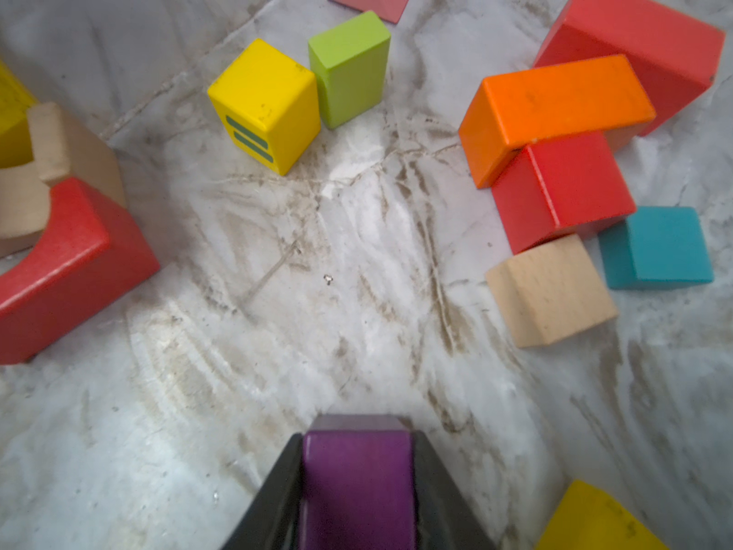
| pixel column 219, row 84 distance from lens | 4 in. |
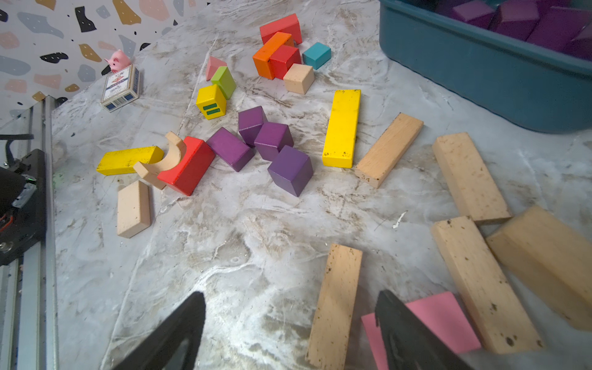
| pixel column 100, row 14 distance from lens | 18 in. |
